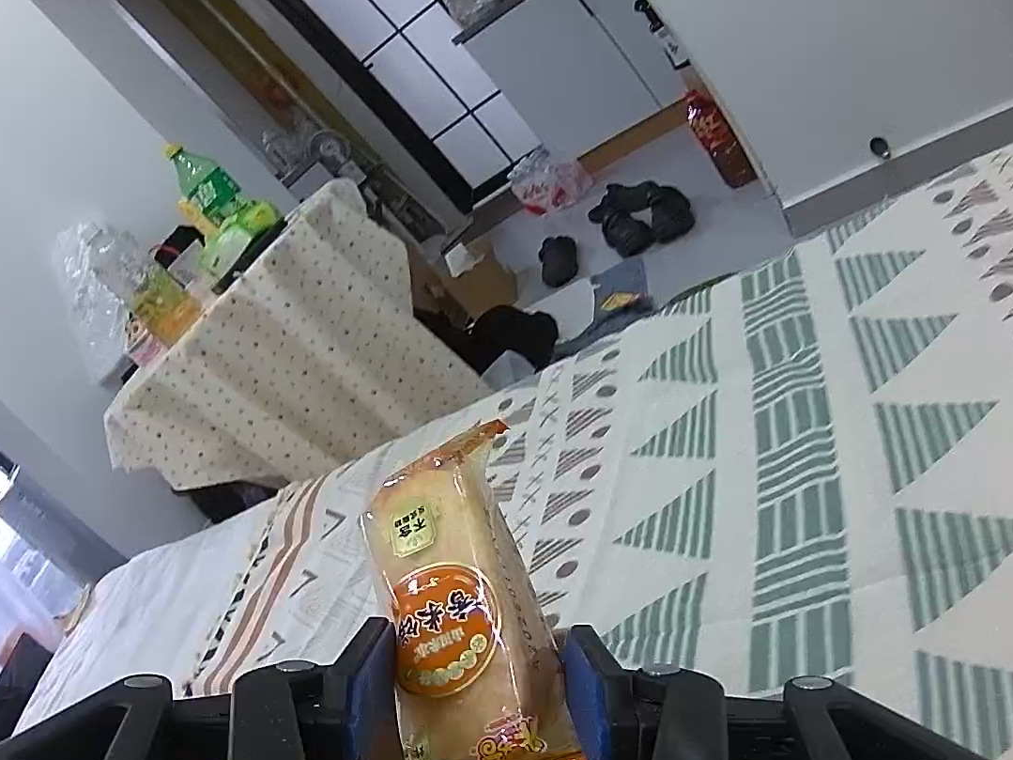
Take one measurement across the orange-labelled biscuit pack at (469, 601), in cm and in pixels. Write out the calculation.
Physical span ≈ 2.8 cm
Edge pixels: (392, 617), (532, 589)
Span in the image = sqrt((532 - 392)^2 + (617 - 589)^2) = 143 px
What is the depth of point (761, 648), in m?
0.30
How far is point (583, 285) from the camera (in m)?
1.81
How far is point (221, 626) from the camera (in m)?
0.75
